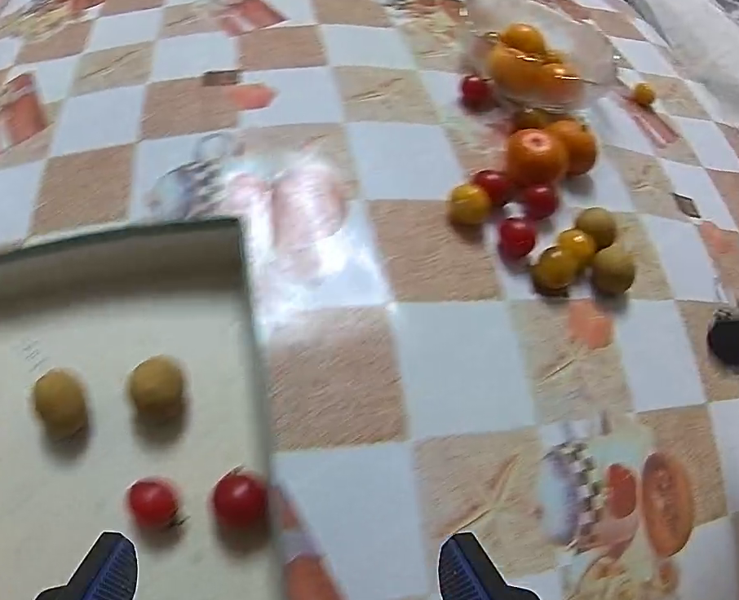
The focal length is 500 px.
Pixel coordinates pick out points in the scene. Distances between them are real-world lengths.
The distance from the spot at (389, 183) to the spot at (342, 151) is 1.4in.
The distance separating the spot at (44, 315) and the spot at (74, 285) is roughly 0.8in.
The z-distance from the camera to the spot at (389, 183) is 11.1in.
Of the spot at (483, 32) and the spot at (44, 315), the more remote from the camera is the spot at (483, 32).
A straight line from the spot at (483, 32) to the spot at (481, 135) would be 4.6in long.
Of the spot at (432, 497) and the spot at (481, 135), the more remote from the camera is the spot at (481, 135).
